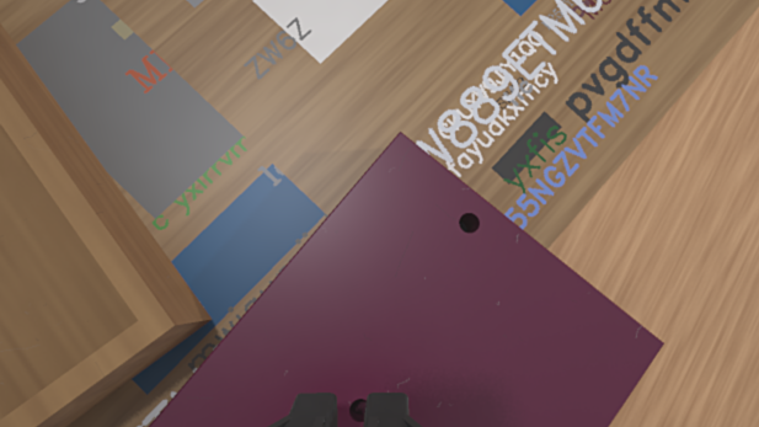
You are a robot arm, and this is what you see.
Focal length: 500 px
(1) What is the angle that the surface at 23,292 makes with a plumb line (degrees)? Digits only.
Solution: 90
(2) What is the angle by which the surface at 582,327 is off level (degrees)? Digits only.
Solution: 0
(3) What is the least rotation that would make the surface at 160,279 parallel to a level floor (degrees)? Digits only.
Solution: 90
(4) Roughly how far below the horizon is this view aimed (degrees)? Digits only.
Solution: 80
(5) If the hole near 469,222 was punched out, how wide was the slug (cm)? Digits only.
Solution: 0.6
